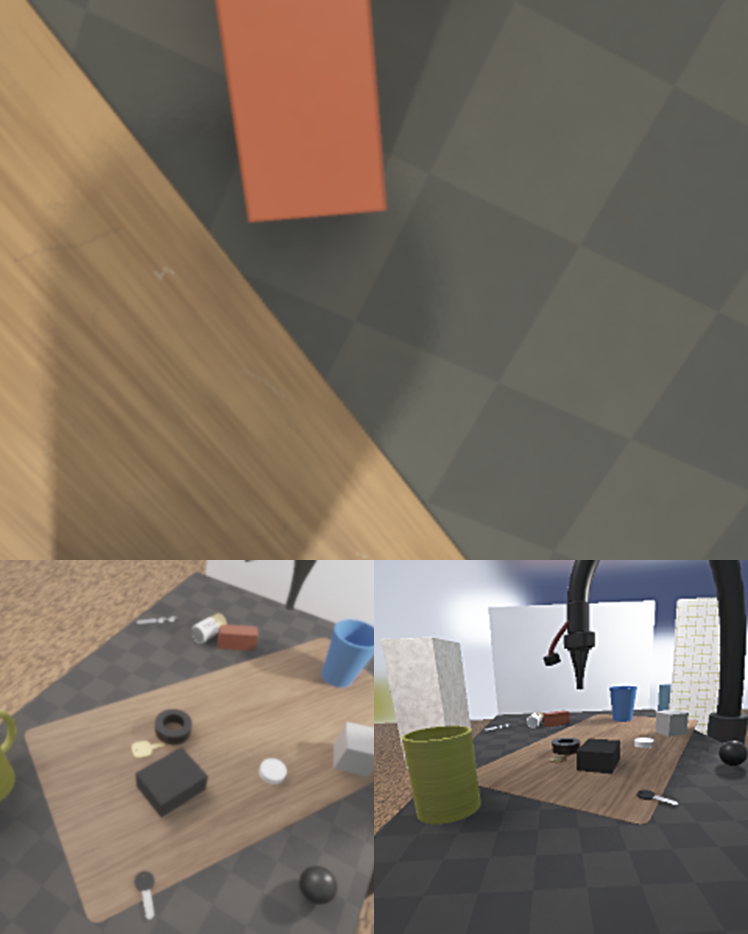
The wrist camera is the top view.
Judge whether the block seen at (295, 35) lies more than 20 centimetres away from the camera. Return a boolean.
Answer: false
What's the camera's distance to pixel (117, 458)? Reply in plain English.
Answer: That's 18.2 centimetres.
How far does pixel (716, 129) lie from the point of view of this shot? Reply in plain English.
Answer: I'd say 15.6 centimetres.
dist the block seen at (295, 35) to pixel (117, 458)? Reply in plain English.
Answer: Estimated: 12.7 centimetres.
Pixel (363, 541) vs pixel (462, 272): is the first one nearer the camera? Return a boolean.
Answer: false
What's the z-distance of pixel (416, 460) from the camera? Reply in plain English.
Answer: Approximately 18.5 centimetres.
